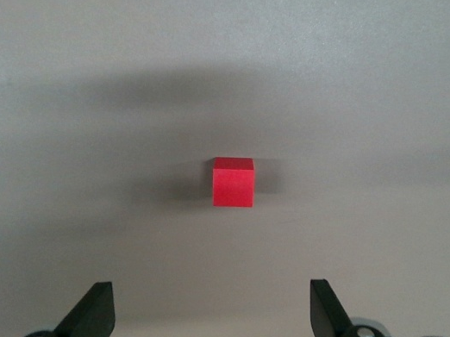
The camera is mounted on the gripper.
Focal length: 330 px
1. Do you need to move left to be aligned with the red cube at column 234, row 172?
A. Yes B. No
B.
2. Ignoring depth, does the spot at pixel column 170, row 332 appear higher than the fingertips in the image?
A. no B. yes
A.
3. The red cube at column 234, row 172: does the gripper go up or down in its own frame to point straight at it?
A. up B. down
A.
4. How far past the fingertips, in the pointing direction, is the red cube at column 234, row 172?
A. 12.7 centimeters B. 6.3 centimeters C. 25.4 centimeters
A.
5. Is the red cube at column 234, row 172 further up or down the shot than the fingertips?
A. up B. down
A.
